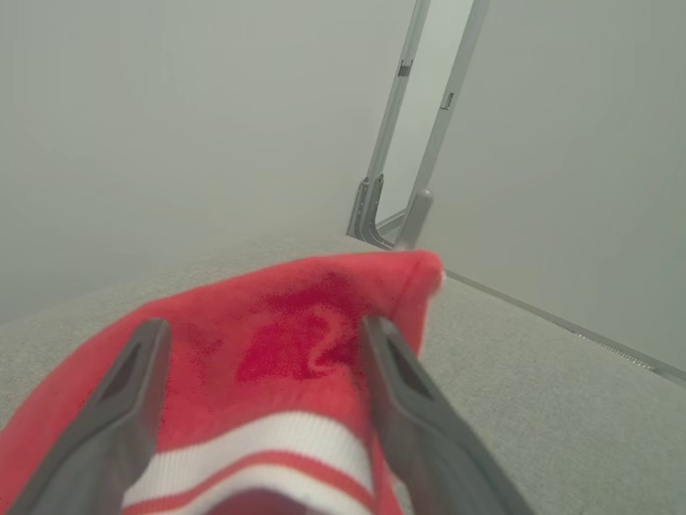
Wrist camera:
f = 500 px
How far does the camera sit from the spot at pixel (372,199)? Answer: Around 115.0 cm.
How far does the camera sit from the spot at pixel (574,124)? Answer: Around 94.0 cm.
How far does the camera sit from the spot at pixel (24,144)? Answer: Around 49.2 cm.
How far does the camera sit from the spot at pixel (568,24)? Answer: Around 90.8 cm.
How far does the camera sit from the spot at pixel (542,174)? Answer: Around 98.8 cm.
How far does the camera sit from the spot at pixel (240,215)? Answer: Around 85.7 cm.
